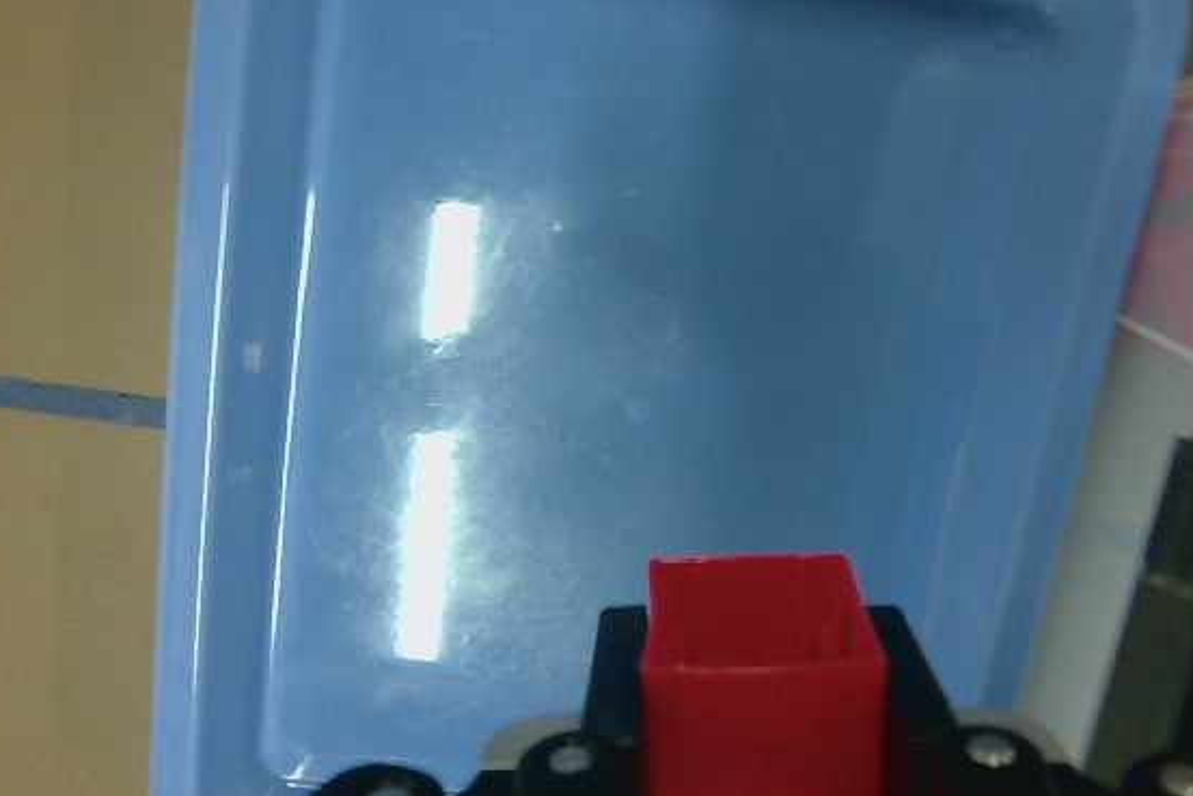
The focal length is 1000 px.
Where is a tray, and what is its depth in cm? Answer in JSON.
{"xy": [626, 218], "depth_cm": 29.5}
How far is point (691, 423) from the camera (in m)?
0.309
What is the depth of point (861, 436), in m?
0.314
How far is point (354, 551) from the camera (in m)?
0.309
